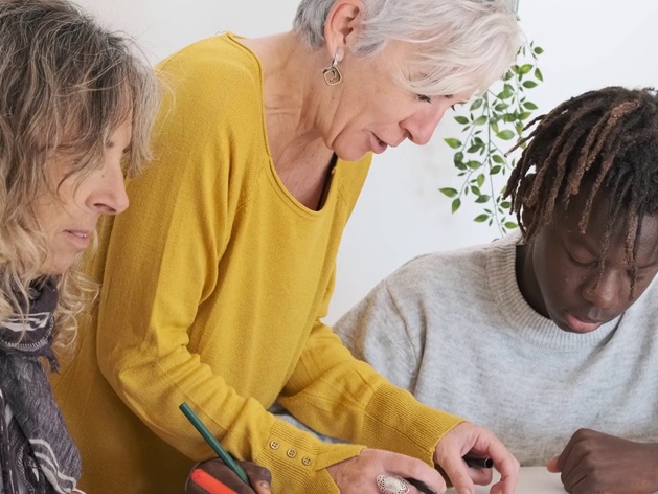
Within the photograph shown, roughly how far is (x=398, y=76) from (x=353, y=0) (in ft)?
0.34

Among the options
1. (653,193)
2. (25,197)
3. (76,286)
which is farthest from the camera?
(653,193)

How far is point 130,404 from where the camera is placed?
1397mm

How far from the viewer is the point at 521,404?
5.98ft

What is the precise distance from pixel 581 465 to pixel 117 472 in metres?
0.59

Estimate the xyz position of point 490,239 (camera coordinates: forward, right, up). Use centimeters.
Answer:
(291, 39, 2)

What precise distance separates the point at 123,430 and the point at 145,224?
12.3 inches

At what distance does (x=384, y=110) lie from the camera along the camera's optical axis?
1.44 meters

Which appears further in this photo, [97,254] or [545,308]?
[545,308]

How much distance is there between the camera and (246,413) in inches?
54.0

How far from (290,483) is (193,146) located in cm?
40

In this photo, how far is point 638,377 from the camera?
5.97ft

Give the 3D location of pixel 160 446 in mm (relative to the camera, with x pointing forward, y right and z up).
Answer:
(1555, -219, -259)

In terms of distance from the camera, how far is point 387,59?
1409 mm

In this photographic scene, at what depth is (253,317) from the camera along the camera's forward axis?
4.83 feet

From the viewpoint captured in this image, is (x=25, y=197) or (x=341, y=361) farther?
(x=341, y=361)

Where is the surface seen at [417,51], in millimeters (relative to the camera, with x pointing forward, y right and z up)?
(1397, 103, 227)

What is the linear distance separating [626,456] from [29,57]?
0.88 metres

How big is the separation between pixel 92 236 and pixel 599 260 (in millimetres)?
696

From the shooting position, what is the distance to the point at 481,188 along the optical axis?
2850 mm

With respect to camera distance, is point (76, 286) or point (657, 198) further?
point (657, 198)

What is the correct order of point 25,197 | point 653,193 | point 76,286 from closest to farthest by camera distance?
point 25,197
point 76,286
point 653,193

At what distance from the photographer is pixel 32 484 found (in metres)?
1.22
